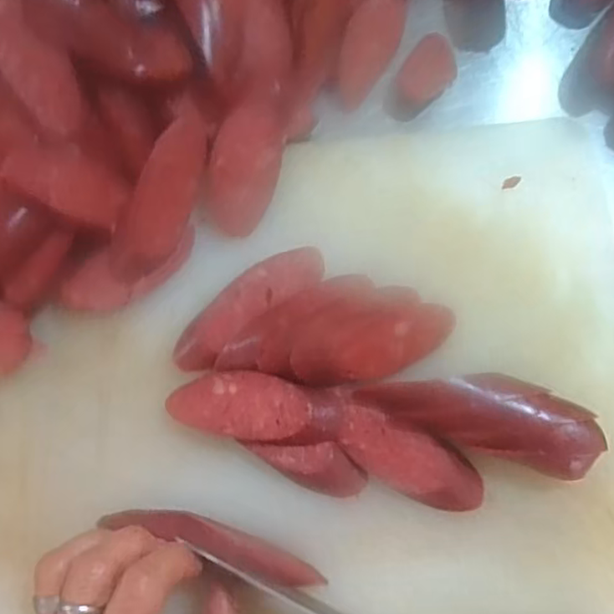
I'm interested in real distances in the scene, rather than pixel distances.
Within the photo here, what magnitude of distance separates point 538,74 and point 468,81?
50 mm

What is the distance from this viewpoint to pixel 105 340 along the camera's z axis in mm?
355

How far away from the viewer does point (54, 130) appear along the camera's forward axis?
0.334 m

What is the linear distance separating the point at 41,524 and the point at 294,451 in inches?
5.56

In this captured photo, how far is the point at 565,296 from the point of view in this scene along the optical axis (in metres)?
0.360

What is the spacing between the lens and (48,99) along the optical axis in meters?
0.332

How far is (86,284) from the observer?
1.126ft

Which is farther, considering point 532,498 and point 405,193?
point 405,193

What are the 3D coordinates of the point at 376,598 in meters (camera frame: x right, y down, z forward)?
(0.036, 0.149, 0.314)

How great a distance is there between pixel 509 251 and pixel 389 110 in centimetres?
13.2

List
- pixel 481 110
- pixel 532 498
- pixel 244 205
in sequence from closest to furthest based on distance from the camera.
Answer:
pixel 532 498, pixel 244 205, pixel 481 110

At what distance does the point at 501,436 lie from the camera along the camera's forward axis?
306mm

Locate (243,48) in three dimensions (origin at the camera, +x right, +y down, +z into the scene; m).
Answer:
(-0.039, -0.156, 0.369)

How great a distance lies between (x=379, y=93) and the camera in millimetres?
426

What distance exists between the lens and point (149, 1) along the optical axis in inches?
13.47

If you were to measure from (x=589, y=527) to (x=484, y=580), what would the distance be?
64 mm

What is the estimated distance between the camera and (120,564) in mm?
262

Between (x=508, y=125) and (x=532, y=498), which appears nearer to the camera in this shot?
(x=532, y=498)

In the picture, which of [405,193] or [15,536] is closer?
[15,536]

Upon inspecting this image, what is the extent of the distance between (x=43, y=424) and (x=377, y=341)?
19.0 centimetres

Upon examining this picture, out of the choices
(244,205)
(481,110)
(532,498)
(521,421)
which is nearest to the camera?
(521,421)

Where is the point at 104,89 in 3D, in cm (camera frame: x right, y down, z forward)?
(-11.4, -12.2, 34.4)

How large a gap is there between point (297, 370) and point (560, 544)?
16.9cm
